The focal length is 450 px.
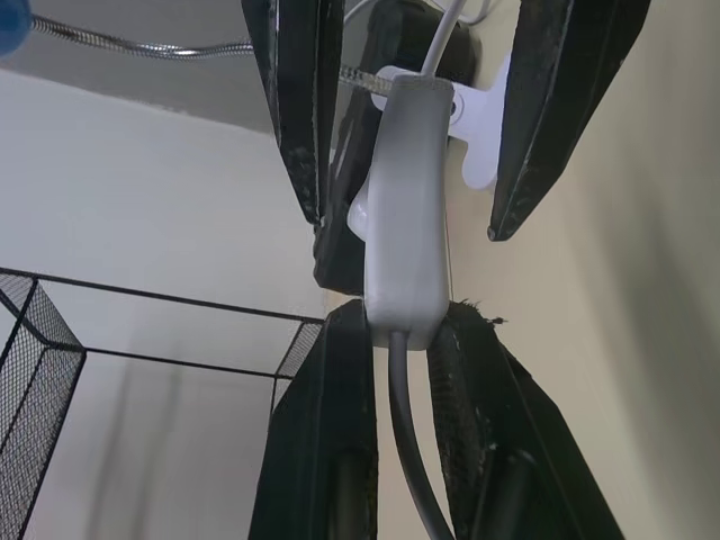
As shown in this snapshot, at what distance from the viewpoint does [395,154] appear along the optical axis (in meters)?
0.09

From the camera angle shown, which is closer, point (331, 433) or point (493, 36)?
point (331, 433)

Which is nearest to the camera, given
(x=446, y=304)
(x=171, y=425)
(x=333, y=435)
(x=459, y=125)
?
(x=333, y=435)

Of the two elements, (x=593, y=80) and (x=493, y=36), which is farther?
(x=493, y=36)

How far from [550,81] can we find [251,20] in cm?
4.7

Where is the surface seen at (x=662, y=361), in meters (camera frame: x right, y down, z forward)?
(0.100, 0.029, 0.145)

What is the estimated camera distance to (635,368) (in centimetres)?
15.4

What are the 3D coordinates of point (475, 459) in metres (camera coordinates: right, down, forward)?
(0.016, 0.026, 0.062)

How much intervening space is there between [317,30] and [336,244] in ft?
1.12

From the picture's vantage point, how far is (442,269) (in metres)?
0.08

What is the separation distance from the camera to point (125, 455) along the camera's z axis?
1.879 ft

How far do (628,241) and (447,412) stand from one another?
0.13m

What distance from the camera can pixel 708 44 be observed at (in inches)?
5.78

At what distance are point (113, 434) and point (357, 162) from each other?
493mm

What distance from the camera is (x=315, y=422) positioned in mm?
63

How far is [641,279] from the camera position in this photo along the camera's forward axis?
6.19 inches

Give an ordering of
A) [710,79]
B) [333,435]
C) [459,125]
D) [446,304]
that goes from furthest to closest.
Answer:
[459,125]
[710,79]
[446,304]
[333,435]

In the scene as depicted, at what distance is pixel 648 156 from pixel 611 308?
58 mm

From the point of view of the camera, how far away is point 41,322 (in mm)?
465

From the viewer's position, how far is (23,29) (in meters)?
0.18

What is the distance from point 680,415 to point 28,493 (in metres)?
0.56

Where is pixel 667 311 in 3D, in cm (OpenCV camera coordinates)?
(10.2, 1.2, 14.5)
